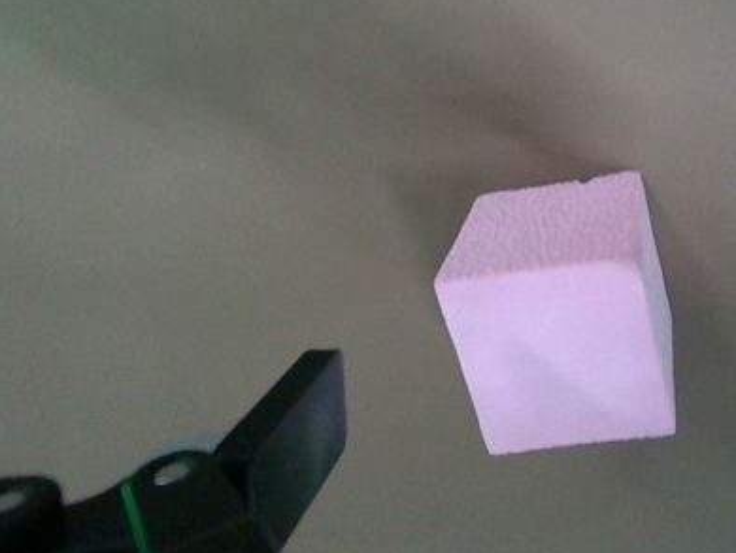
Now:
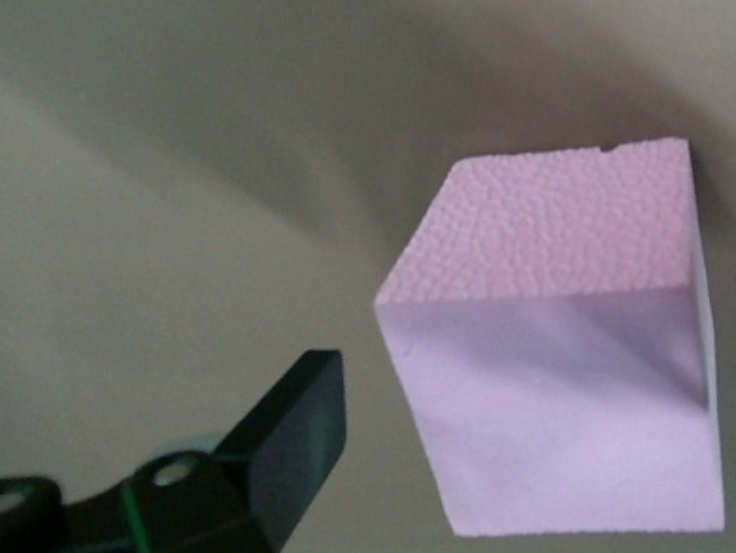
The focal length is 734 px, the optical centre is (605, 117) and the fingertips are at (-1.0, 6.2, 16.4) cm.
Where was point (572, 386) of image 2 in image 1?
[566, 334]
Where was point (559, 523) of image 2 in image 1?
[563, 439]
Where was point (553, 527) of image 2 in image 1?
[559, 442]
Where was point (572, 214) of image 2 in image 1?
[561, 222]
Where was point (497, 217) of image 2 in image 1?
[510, 228]
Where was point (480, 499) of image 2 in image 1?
[507, 424]
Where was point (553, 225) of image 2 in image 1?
[548, 230]
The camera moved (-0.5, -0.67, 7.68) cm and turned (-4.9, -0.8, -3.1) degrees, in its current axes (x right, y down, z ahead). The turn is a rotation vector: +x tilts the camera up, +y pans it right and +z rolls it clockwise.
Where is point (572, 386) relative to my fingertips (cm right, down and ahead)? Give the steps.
Match in image 1: (566, 334)
Lens distortion: small
Without the rotation = (566, 334) rotated by (4.9, 0.8, 3.1) degrees = (567, 265)
Parallax in y = 265 - 386 = -121 px
Pixels from centre = 265 - 117 = 148 px
Depth = (focal length * move down - pixels from centre * move ahead) / parallax = (734 * (-0.67) - 148 * 7.68) / (-121) = (-491.78 - 1136.64) / (-121) = -1628.42 / (-121) = 13.5 cm
Right of the camera = (x - centre x) * depth / focal length = (572 - 605) * 13.5 / 734 = -0.6 cm
Down from the camera = (y - centre y) * depth / focal length = (386 - 117) * 13.5 / 734 = 4.9 cm
Offset = (right, down, depth) - fingertips = (-0.6, 4.9, 13.5) - (-1.0, 6.2, 16.4) = (0.4, -1.3, -2.9) cm
Between the fingers? maybe
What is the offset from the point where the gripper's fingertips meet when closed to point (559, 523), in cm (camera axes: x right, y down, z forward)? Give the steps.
Match in image 1: (563, 439)
Lens distortion: small
Without the rotation = (563, 439) rotated by (4.9, 0.8, 3.1) degrees = (559, 364)
Parallax in y = 364 - 523 = -159 px
Pixels from centre = 364 - 117 = 247 px
Depth = (focal length * move down - pixels from centre * move ahead) / parallax = (734 * (-0.67) - 247 * 7.68) / (-159) = (-491.78 - 1896.96) / (-159) = -2388.74 / (-159) = 15.0 cm
Right of the camera = (x - centre x) * depth / focal length = (559 - 605) * 15.0 / 734 = -0.9 cm
Down from the camera = (y - centre y) * depth / focal length = (523 - 117) * 15.0 / 734 = 8.3 cm
Offset = (right, down, depth) - fingertips = (-0.9, 8.3, 15.0) - (-1.0, 6.2, 16.4) = (0.1, 2.1, -1.4) cm
Between the fingers? no
